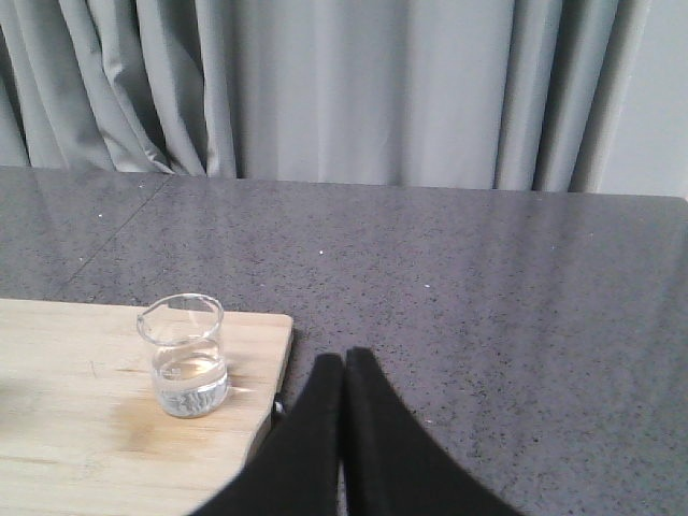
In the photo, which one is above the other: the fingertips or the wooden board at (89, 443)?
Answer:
the fingertips
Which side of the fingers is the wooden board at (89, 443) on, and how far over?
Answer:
5.8 in to the left
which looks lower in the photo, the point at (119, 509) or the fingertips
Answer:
the point at (119, 509)
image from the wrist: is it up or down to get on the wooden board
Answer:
down
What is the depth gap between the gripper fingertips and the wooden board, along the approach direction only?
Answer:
approx. 5.9 in
